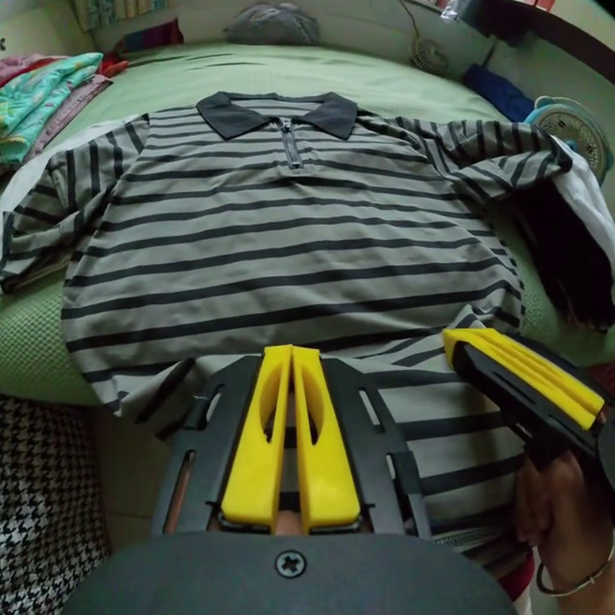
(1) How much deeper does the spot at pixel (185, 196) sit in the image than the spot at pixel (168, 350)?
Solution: Depth difference is 7.2 centimeters.
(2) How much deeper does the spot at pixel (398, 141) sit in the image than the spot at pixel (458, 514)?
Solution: Depth difference is 29.3 centimeters.
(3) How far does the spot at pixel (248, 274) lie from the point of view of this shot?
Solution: 27.5 centimeters.
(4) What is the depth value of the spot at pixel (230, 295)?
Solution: That's 26.5 centimeters.
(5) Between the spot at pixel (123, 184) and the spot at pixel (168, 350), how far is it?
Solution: They're about 24.4 centimeters apart.
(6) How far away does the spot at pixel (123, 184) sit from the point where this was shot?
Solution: The camera is 28.8 centimeters from the spot at pixel (123, 184).
